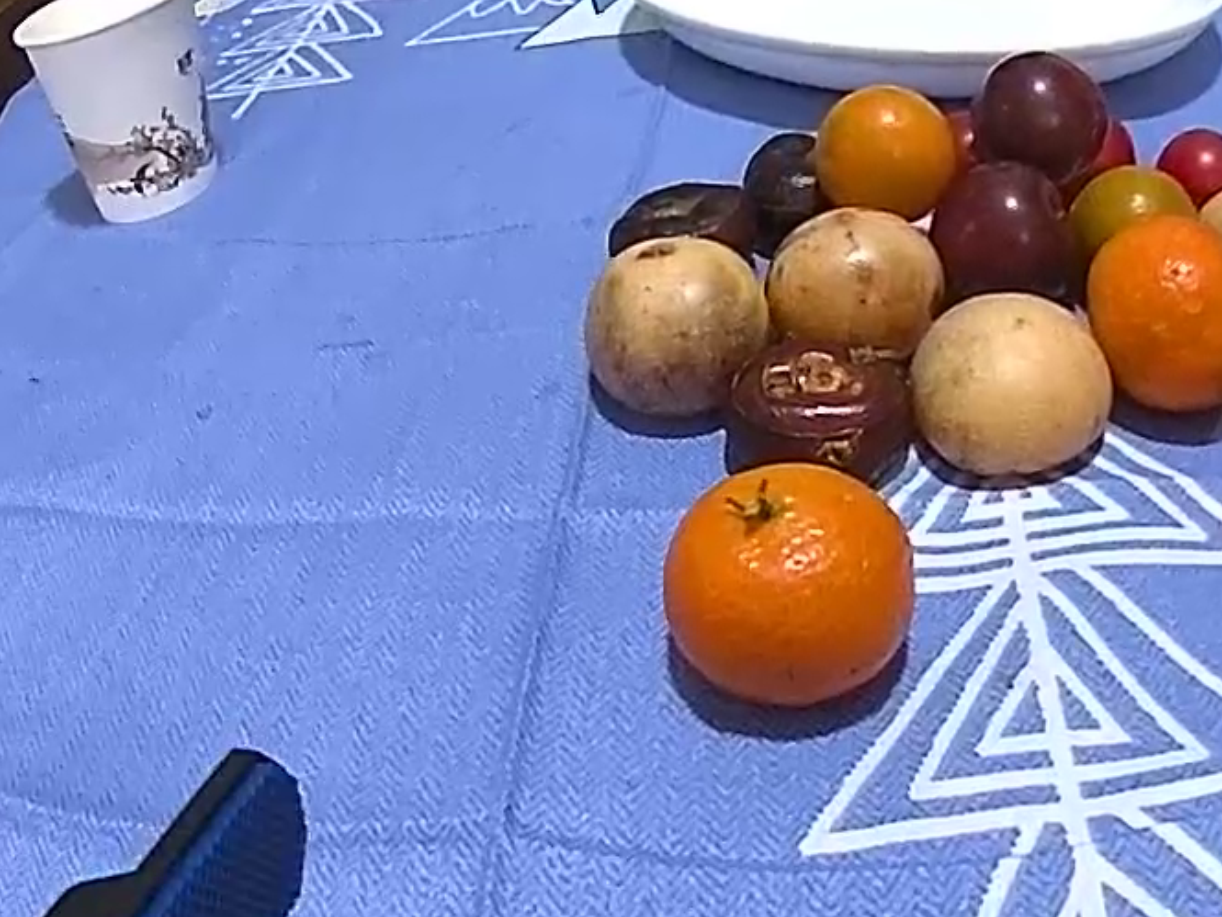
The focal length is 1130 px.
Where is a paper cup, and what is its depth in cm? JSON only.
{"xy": [113, 54], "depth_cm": 33.5}
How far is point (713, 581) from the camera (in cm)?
19.5
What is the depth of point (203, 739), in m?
0.205
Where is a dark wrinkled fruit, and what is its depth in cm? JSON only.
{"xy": [805, 403], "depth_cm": 24.9}
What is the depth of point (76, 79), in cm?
33.6
